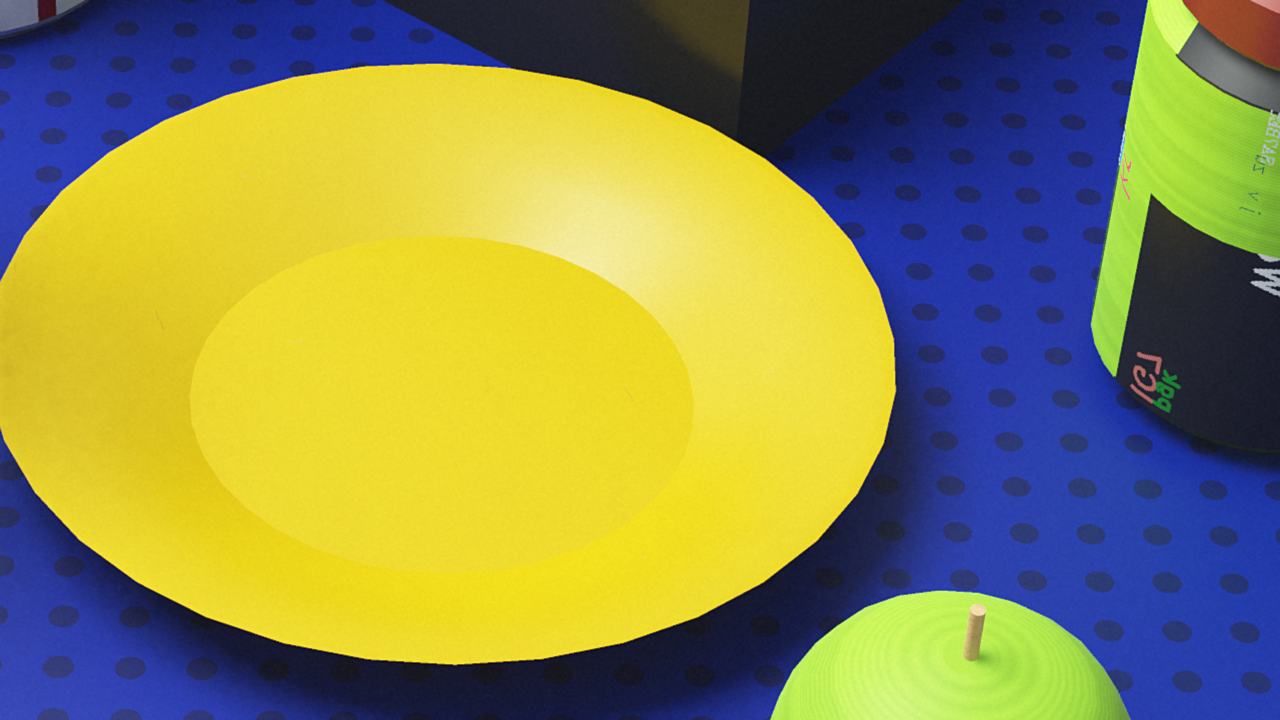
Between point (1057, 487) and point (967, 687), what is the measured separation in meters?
0.123

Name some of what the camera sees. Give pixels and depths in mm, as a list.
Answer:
- plate (442,363): 706 mm

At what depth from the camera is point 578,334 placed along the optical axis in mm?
715

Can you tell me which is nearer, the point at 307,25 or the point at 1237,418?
the point at 1237,418

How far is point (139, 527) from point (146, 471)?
2.0 cm

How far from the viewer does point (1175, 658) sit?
2.181ft

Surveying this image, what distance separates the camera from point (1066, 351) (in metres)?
0.726

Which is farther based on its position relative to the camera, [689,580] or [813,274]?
[813,274]

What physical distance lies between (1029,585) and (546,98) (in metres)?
0.147

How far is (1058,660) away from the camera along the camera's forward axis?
0.588 m

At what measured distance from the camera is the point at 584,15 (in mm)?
761

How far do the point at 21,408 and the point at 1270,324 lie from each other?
22.5 cm

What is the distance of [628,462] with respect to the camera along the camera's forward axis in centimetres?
68.9

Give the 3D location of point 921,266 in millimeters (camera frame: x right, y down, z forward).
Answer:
(56, -19, 743)

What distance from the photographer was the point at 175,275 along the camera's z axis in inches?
28.06

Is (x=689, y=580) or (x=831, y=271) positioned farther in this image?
(x=831, y=271)

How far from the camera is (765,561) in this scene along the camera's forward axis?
650 millimetres

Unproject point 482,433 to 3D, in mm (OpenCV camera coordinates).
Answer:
(-29, 14, 692)
